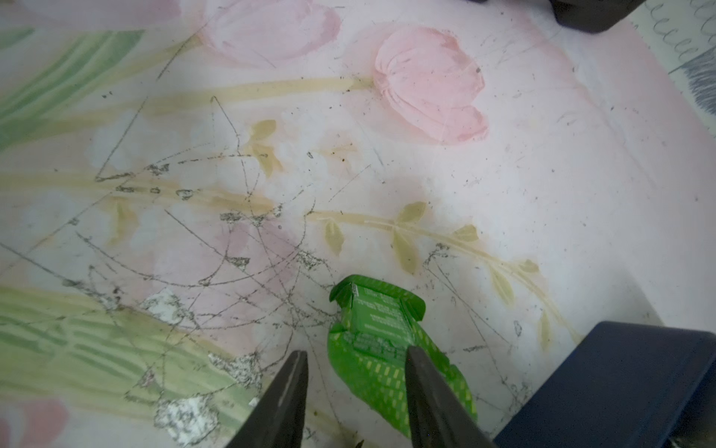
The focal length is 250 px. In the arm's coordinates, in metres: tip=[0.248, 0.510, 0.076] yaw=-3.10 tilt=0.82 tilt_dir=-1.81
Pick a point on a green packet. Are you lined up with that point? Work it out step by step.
Green packet: pixel (376, 330)
Where the gripper would land if it went straight down: (350, 359)
Error right in the image ≈ 0.013 m
Error up in the image ≈ 0.009 m
Image right, in the arm's axes = (cos(yaw), sin(yaw)) = (cos(-3.10), sin(-3.10)) = (-0.999, -0.042)
Image up, in the arm's axes = (-sin(yaw), cos(yaw)) = (0.042, -0.999)
Move = error right × image right + error up × image up = 0.013 × (-0.999, -0.042) + 0.009 × (0.042, -0.999) = (-0.013, -0.010) m
New position = tip + move = (0.248, 0.510) + (-0.013, -0.010) = (0.235, 0.500) m
Length of the move = √((-0.013)² + (-0.010)²) = 0.016 m
Lined up (within 0.02 m)? 0.016 < 0.02, so yes
